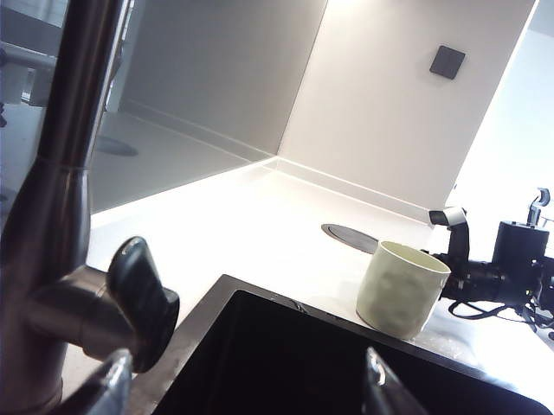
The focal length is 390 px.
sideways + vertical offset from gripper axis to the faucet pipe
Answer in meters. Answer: The lateral and vertical move bringing the gripper in line with the faucet pipe is 0.097 meters to the left and 0.003 meters up.
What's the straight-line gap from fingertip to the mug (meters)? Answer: From the fingertips, the distance to the mug comes to 0.393 meters.
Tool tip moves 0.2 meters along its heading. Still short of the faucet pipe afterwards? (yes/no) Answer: No
